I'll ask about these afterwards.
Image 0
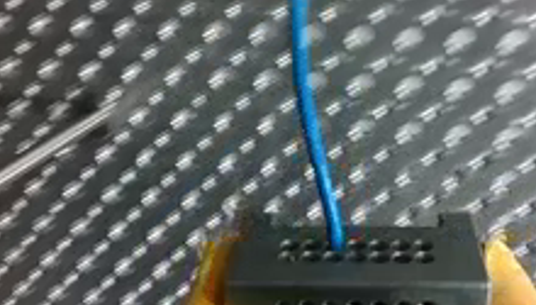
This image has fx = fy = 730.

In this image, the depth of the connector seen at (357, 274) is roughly 11.2 centimetres.
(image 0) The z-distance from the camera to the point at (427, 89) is 28.8 centimetres.
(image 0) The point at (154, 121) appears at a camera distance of 33.0 centimetres.
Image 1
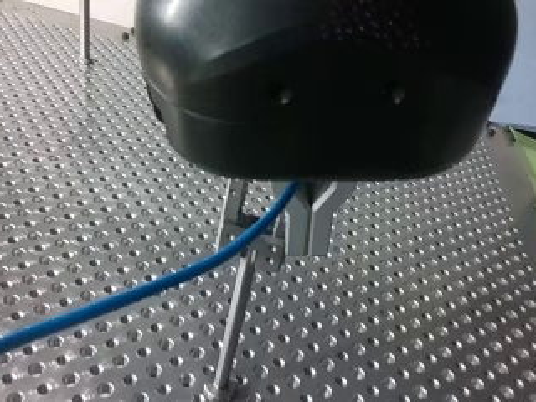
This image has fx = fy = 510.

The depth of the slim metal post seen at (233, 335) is 26.2 centimetres.
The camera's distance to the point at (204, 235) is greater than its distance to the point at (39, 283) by 7.6 centimetres.
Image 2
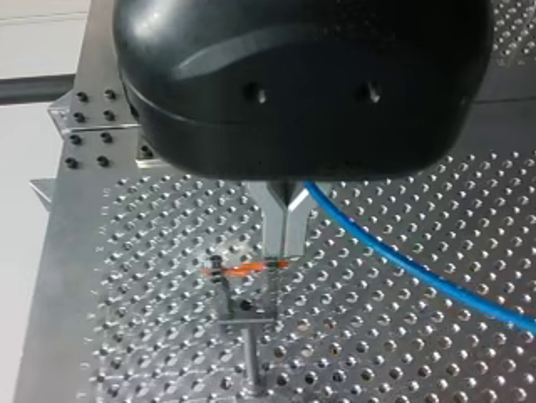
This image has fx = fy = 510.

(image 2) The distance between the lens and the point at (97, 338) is 37.7 centimetres.
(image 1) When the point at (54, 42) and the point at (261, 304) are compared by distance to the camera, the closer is the point at (261, 304).
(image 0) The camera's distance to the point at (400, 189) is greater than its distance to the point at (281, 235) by 18.2 centimetres.
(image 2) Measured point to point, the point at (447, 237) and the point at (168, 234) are 23.3 centimetres apart.
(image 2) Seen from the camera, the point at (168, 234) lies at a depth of 43.1 centimetres.
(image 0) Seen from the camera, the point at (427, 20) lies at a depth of 27.9 centimetres.
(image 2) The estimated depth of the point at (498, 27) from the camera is 58.4 centimetres.
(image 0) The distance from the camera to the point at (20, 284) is 39.2 centimetres.
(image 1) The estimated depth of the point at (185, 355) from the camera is 30.6 centimetres.
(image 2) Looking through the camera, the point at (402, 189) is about 45.6 centimetres away.
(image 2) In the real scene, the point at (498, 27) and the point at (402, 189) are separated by 26.0 centimetres, point to point.
